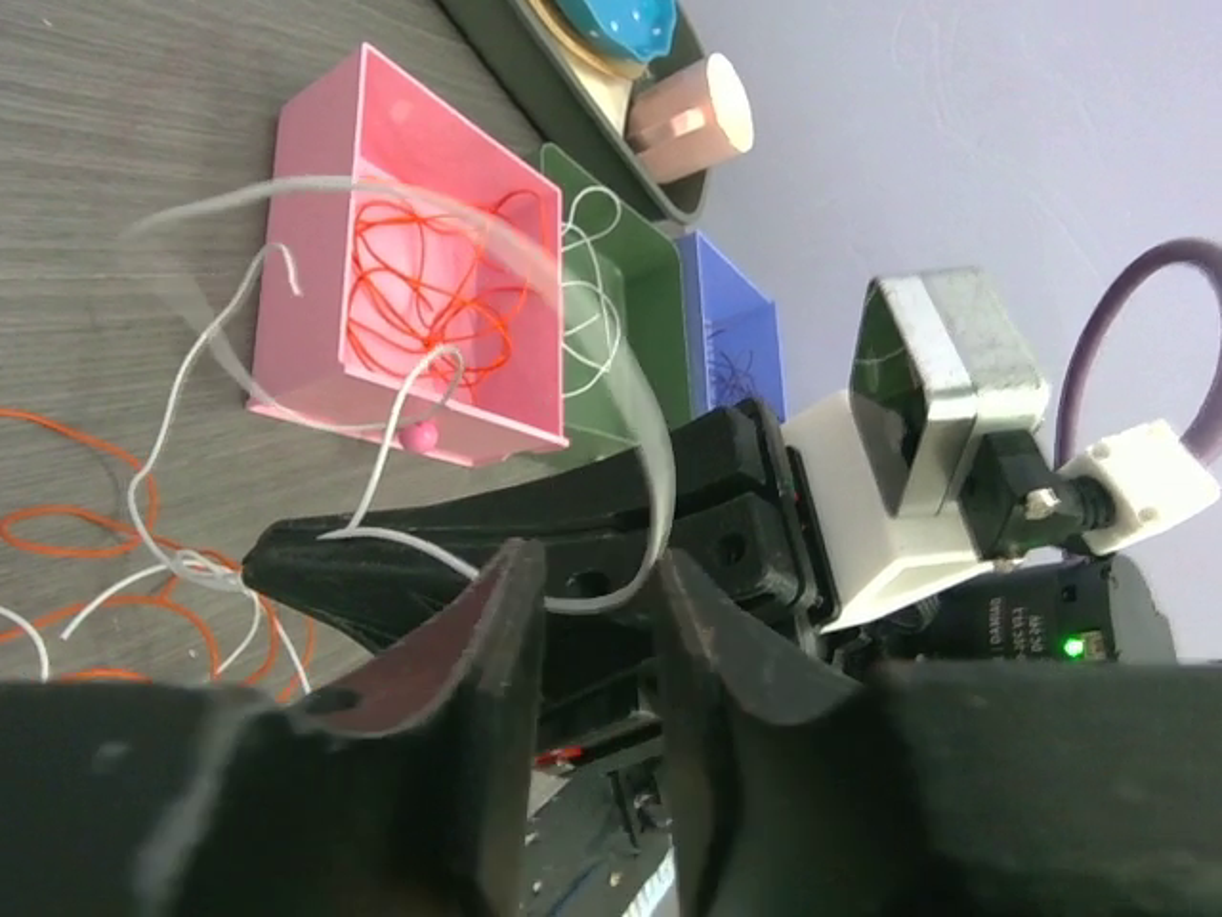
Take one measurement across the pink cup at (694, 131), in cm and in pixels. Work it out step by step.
Physical size ≈ 7.8 cm
Edge pixels: (668, 78), (712, 165)
Apparent size = √((712 − 668)² + (165 − 78)²) = 97 px
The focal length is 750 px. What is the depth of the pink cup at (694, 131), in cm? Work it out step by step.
Depth = focal length × physical size / apparent size = 750 × 7.8 / 97 = 60.3 cm
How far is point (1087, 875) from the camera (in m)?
0.029
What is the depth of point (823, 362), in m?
0.791
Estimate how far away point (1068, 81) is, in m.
0.640
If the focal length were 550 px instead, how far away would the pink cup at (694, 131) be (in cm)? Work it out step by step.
Depth = focal length × physical size / apparent size = 550 × 7.8 / 97 = 44.2 cm
